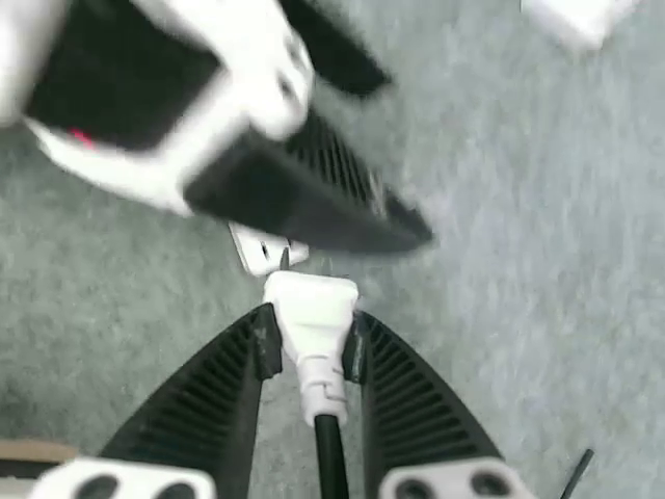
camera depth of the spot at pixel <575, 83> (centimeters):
28
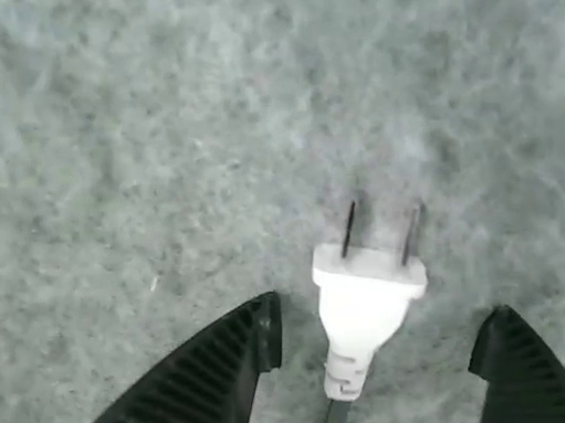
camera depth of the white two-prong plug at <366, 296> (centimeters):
11
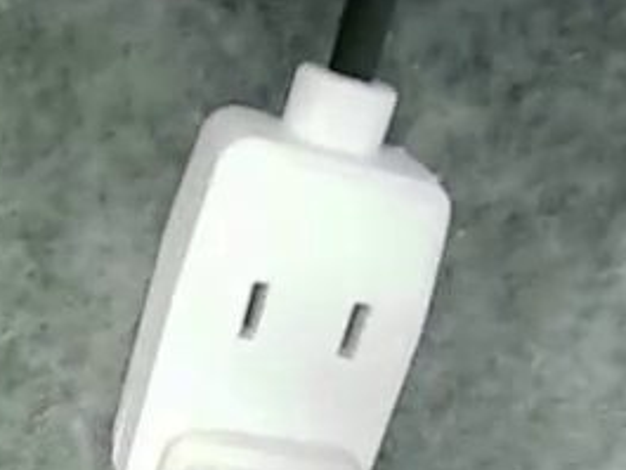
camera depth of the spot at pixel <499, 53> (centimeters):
13
